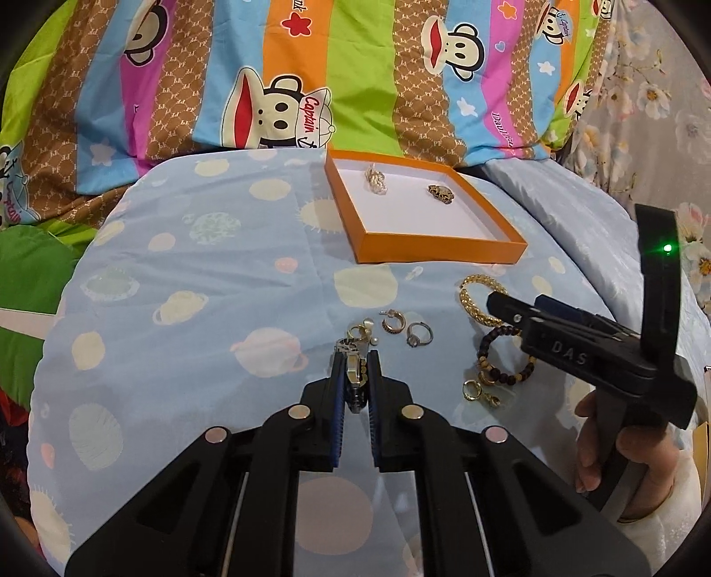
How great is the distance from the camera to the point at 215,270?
20.2cm

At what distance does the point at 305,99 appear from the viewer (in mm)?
427

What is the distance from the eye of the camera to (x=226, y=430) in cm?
6.9

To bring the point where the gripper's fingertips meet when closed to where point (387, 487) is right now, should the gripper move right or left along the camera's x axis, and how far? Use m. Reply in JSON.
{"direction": "right", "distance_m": 0.018}

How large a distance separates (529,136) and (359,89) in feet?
1.778

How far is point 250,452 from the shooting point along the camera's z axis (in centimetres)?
6.5

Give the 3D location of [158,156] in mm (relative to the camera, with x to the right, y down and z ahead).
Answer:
(-373, -251, 375)

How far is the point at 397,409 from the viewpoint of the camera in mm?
84

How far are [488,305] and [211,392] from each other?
0.656 feet

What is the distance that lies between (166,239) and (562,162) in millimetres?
1374

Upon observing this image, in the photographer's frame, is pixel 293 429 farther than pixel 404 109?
No

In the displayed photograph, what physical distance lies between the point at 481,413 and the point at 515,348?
0.075 m

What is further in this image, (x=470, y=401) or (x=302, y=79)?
(x=302, y=79)

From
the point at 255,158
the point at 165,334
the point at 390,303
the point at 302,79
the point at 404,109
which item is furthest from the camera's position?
the point at 404,109

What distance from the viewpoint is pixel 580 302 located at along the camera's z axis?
27.6 cm

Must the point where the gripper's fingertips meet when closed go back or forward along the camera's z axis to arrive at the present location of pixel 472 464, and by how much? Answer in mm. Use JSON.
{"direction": "back", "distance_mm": 68}

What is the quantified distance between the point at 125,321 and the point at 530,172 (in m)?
0.761

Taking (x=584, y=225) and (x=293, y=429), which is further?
(x=584, y=225)

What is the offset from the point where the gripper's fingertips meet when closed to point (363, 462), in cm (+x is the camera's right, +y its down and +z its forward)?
(0.5, 6.3, 0.0)

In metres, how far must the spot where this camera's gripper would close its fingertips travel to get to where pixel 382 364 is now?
0.052

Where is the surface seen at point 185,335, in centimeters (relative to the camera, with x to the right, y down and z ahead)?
(-11.5, 3.2, 15.8)

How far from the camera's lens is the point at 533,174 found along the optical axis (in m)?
0.514

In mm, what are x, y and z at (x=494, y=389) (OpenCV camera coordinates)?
(103, 75, 174)

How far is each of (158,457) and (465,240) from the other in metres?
0.294

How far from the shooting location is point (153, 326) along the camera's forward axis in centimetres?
15.5

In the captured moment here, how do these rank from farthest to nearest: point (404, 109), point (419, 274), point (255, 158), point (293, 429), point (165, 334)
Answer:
point (404, 109)
point (255, 158)
point (419, 274)
point (165, 334)
point (293, 429)

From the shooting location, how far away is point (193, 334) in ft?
0.528
